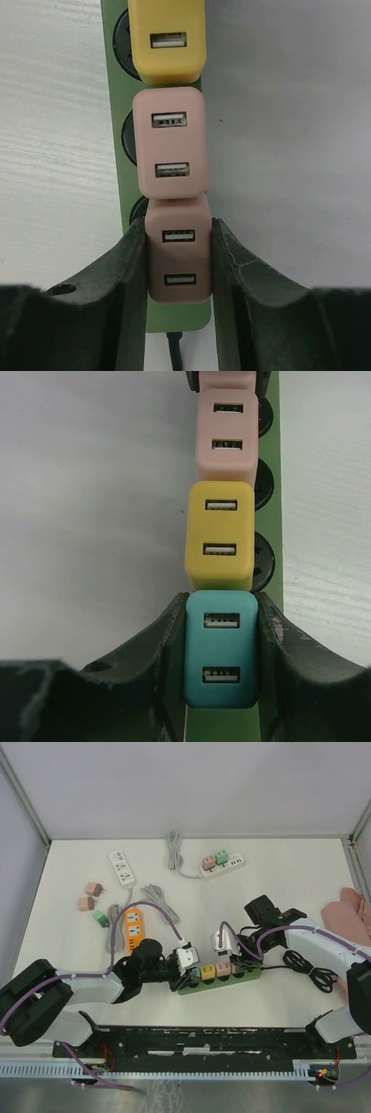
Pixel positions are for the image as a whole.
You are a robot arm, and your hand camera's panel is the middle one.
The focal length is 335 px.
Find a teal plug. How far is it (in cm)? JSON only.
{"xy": [219, 649], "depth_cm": 11.2}
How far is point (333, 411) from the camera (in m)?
0.231
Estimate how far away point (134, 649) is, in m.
0.086
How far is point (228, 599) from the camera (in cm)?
11.7
